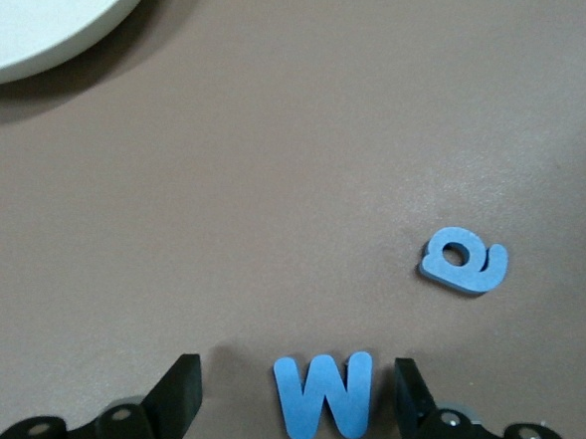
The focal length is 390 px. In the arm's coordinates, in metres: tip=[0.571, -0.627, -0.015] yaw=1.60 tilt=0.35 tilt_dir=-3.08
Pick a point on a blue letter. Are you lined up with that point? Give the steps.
Blue letter: pixel (301, 405)
Going straight down, the gripper lands at: (297, 381)
Offset right in the image ≈ 0.003 m
Offset up in the image ≈ -0.008 m
Image right, in the arm's axes = (cos(yaw), sin(yaw)) = (cos(1.60), sin(1.60)) = (-0.029, 1.000)
Image up, in the arm's axes = (-sin(yaw), cos(yaw)) = (-1.000, -0.029)
Move = offset right × image right + offset up × image up = 0.003 × (-0.029, 1.000) + (-0.008) × (-1.000, -0.029) = (0.008, 0.003) m
Goal = tip + move = (0.571, -0.627) + (0.008, 0.003) = (0.579, -0.624) m
Distance to move = √(0.008² + 0.003²) = 0.009 m
Lined up (within 0.02 m)? 0.009 < 0.02, so yes
